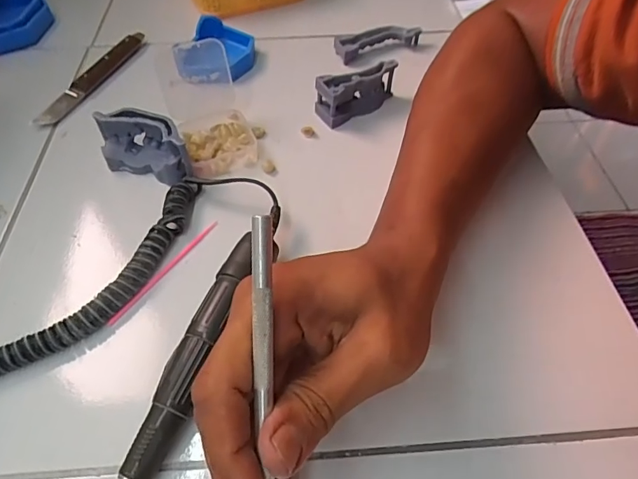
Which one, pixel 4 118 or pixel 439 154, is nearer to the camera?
pixel 439 154

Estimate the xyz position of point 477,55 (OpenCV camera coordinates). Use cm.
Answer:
(11.0, -12.9, 32.2)

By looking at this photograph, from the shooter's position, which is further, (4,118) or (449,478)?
(4,118)

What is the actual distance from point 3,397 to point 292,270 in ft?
0.604

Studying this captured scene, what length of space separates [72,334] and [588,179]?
1.631 metres

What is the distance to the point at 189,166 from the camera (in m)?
0.340

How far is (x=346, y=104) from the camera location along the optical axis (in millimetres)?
395

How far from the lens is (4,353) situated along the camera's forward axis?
0.256 m

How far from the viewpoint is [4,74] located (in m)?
0.441

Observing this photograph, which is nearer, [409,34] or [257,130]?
[257,130]

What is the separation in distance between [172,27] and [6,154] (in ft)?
0.757

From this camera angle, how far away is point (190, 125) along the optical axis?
0.373m

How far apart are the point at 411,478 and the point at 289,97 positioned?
31.9 centimetres

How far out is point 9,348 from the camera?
0.847ft

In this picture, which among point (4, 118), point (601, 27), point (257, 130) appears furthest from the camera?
point (4, 118)

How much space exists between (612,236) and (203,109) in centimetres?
122.1

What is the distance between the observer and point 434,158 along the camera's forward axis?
0.285 meters

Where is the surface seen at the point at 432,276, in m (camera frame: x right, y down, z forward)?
(0.057, 0.018, 0.238)

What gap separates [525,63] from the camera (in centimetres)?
32.5

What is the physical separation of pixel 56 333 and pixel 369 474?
188 millimetres

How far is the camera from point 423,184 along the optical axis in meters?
0.272

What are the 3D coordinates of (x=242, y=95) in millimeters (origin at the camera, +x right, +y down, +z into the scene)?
(-68, -127, 404)

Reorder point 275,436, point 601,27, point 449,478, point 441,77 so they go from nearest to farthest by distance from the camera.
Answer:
point 275,436 → point 449,478 → point 601,27 → point 441,77
